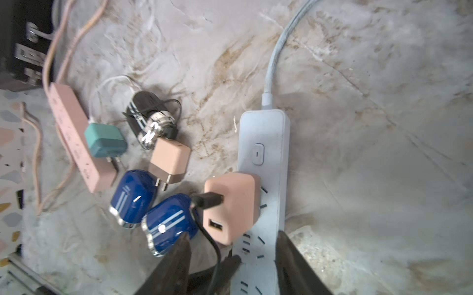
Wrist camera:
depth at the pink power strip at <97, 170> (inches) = 10
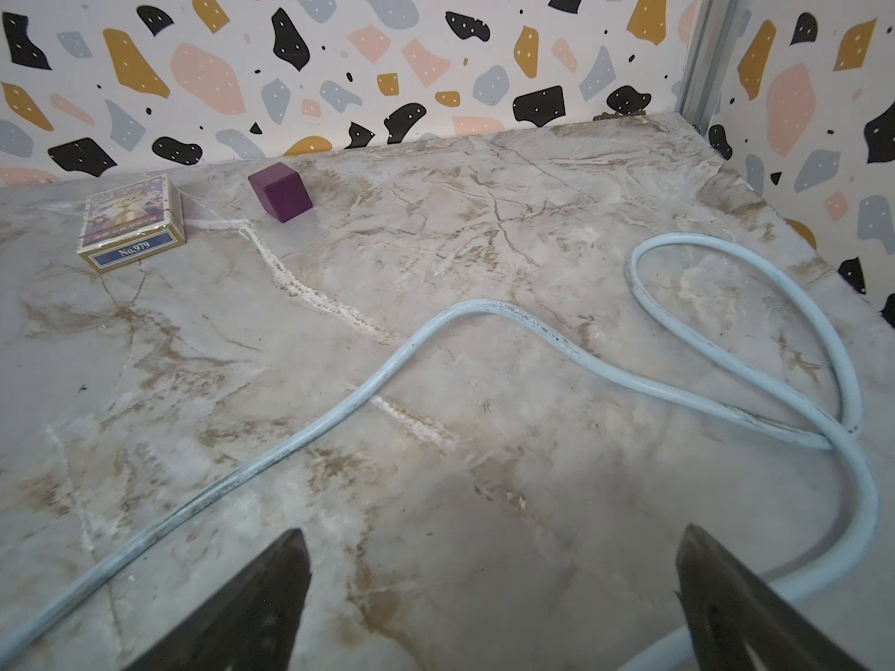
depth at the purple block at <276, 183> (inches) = 11
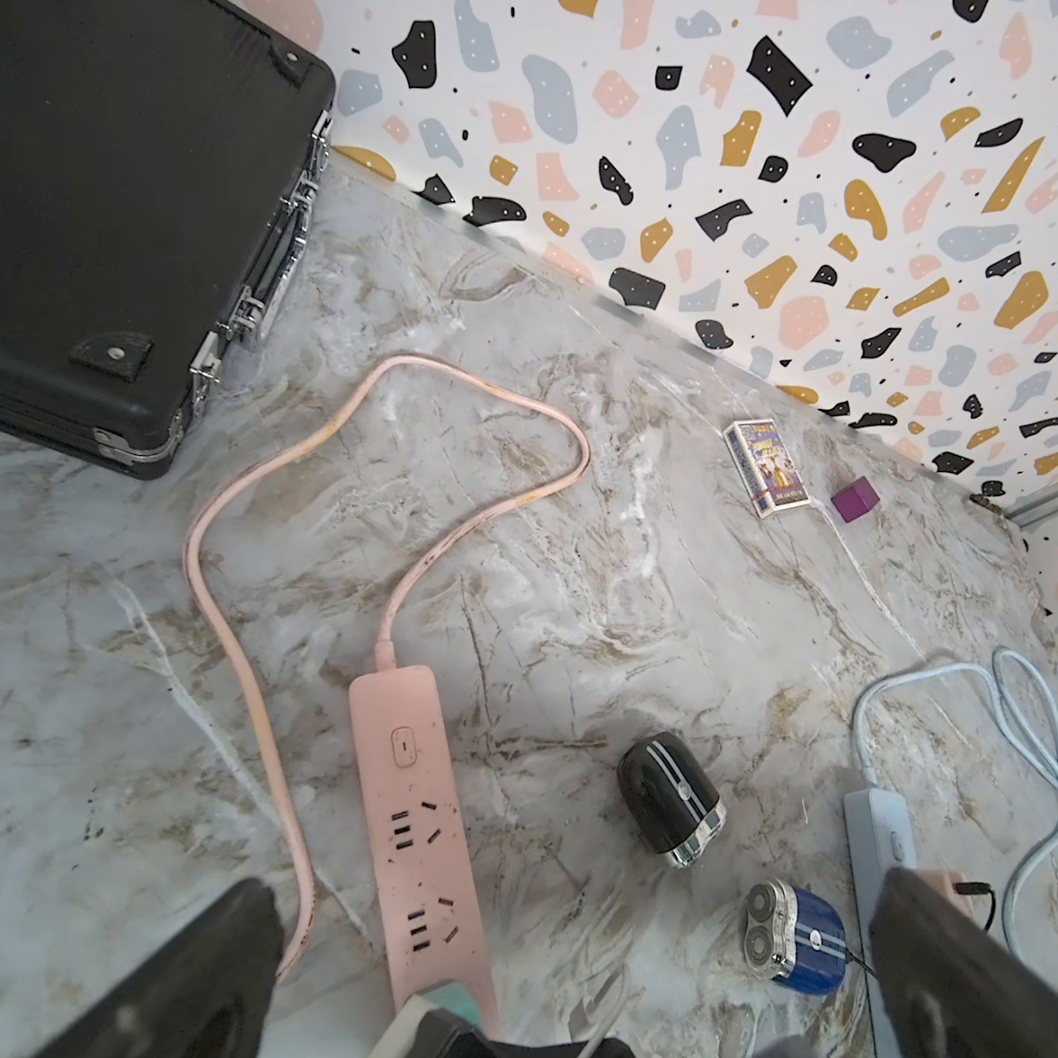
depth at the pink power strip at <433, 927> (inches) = 11
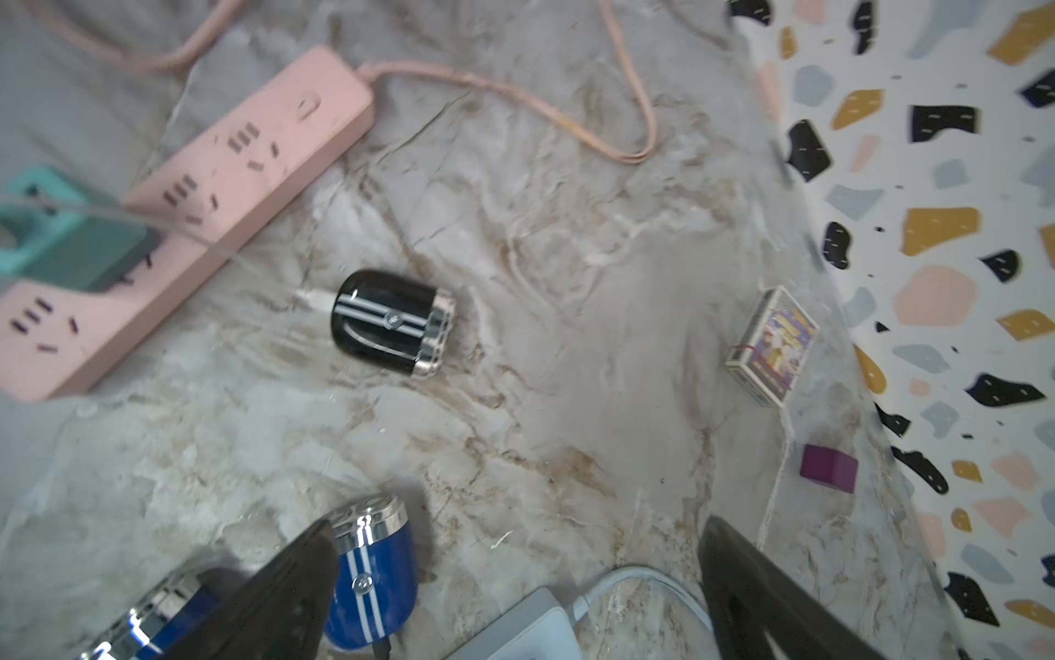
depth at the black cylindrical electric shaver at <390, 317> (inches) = 9
